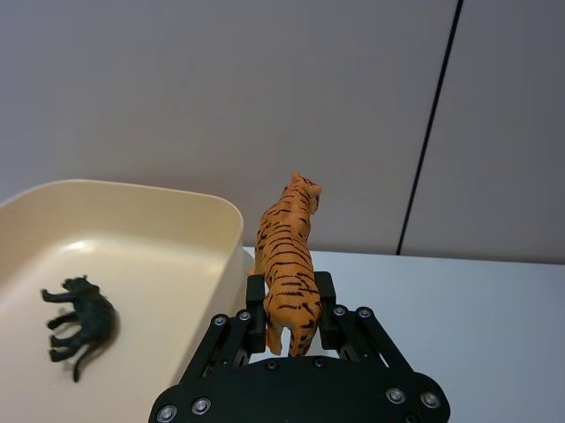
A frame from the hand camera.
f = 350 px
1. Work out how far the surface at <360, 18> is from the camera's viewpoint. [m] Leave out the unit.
0.250
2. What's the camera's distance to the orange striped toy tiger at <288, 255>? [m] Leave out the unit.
0.160
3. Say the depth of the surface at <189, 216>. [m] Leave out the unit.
0.365
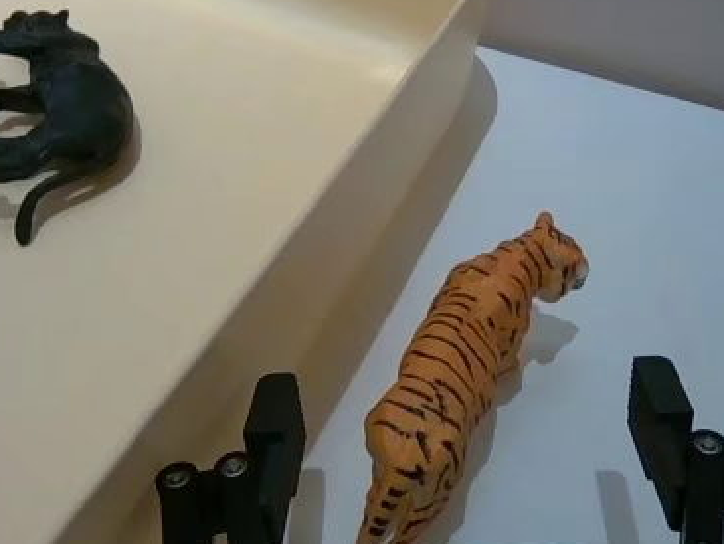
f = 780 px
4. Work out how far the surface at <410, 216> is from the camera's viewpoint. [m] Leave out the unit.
0.282
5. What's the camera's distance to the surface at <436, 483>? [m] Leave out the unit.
0.168
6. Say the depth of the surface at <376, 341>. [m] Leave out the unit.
0.251
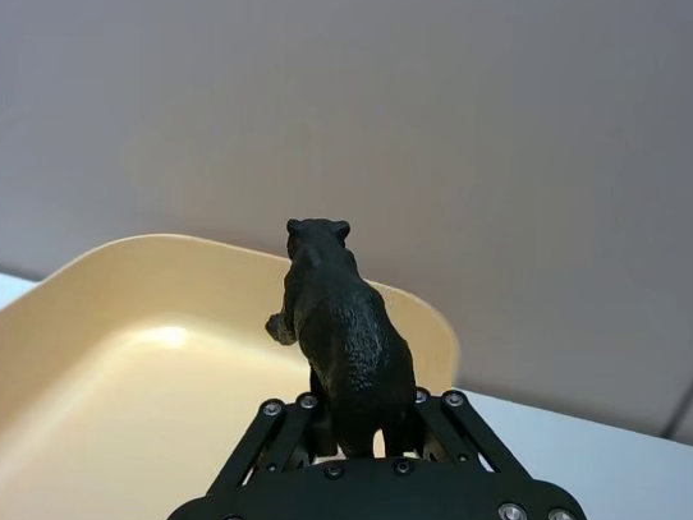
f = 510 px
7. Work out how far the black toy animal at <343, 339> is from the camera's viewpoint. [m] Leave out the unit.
0.139
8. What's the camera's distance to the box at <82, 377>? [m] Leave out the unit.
0.340
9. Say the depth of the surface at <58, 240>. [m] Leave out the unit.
0.401
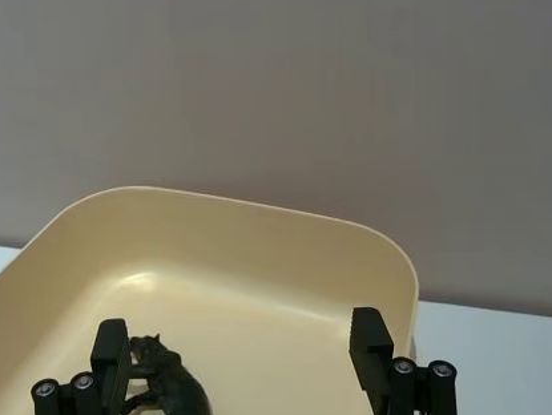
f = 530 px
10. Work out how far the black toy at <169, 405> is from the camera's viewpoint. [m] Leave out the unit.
0.300
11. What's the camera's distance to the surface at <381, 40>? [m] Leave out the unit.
0.269
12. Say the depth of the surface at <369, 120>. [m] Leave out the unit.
0.301
